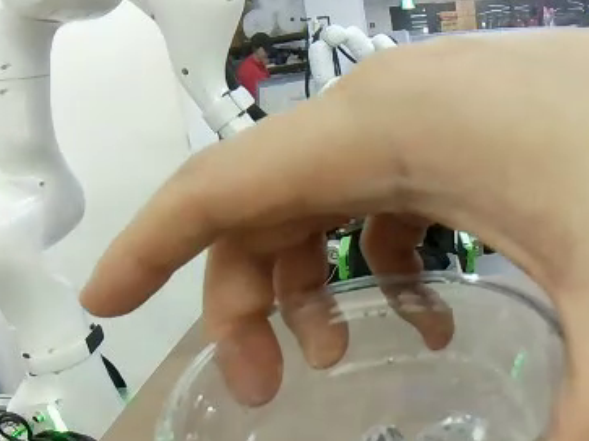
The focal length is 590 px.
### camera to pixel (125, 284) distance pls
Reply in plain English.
About 14.0 cm.

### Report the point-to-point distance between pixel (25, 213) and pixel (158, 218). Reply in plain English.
The distance is about 63.1 cm.

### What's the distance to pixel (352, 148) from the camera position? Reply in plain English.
Estimated at 11.2 cm.

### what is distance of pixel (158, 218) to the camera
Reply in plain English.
13.5 cm from the camera.

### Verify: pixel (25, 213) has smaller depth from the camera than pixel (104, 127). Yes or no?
yes

